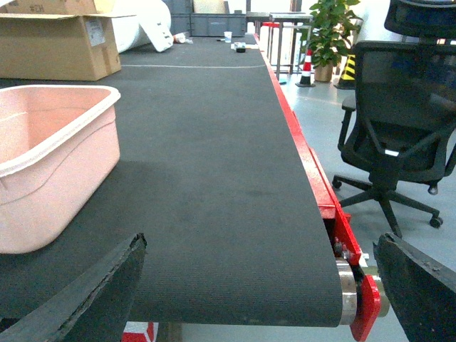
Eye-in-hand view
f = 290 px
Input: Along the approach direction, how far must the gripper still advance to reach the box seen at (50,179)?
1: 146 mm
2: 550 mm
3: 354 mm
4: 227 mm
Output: 4
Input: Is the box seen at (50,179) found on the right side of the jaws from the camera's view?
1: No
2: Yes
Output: 1
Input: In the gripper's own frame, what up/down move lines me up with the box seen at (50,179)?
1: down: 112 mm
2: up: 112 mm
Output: 1
